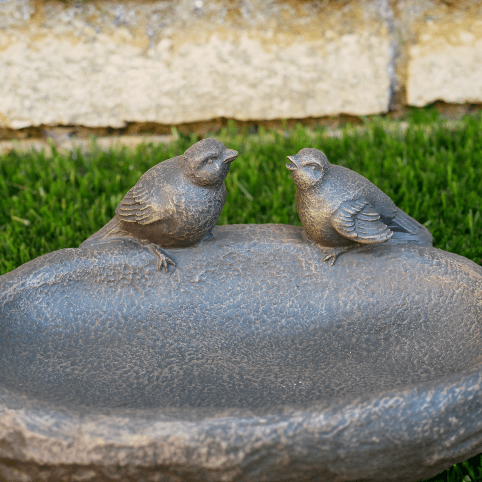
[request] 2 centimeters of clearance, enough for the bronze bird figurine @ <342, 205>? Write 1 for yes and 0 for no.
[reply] 0
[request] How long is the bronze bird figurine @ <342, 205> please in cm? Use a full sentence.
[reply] Based on the photo, the length of the bronze bird figurine @ <342, 205> is estimated at 10.2 centimeters.
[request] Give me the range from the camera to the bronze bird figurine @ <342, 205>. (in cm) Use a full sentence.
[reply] Along the camera's viewing axis, the bronze bird figurine @ <342, 205> is 54.0 centimeters out.
